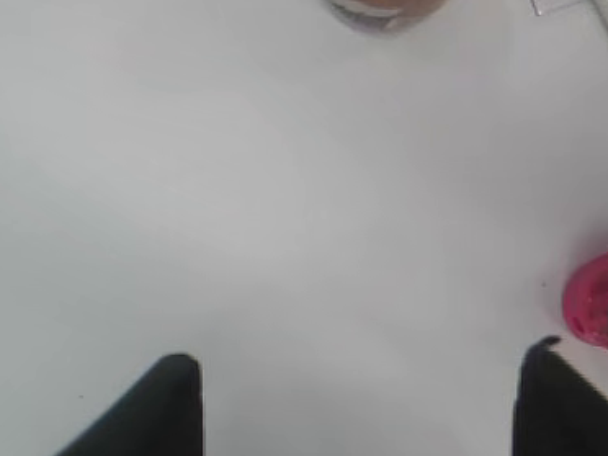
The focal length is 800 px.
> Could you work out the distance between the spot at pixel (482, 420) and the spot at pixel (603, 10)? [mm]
180 mm
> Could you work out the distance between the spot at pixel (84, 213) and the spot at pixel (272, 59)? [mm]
93 mm
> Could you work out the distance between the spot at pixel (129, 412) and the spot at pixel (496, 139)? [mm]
259 mm
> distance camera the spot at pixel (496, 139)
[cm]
33 cm
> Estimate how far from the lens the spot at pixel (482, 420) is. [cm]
33 cm
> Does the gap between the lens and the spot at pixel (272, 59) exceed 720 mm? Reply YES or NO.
NO
